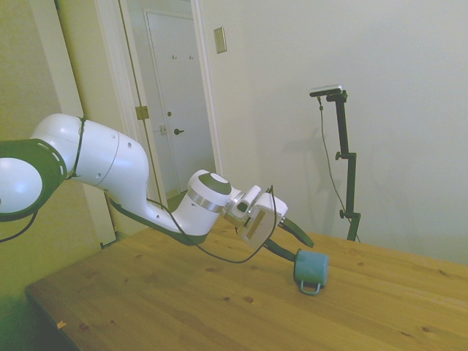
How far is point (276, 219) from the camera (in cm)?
68.7
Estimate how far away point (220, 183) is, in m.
0.67
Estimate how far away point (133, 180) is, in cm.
52.5
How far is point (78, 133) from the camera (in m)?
0.46
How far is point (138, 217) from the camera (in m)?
0.59
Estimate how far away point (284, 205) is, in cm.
68.4
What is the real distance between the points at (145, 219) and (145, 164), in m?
0.13
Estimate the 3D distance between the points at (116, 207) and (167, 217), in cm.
11.8
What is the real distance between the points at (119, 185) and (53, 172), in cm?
12.7
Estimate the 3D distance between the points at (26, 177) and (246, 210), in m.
0.46
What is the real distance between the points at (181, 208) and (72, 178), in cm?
25.3
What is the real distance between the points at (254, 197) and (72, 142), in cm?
40.2
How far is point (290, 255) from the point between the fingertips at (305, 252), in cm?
4.6
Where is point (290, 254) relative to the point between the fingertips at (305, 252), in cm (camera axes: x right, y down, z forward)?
-3.1, 1.4, 3.2
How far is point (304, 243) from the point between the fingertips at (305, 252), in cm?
5.0
